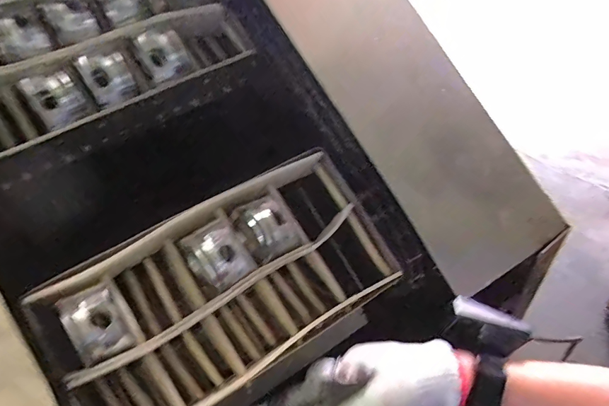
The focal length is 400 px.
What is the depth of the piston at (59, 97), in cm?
50.4
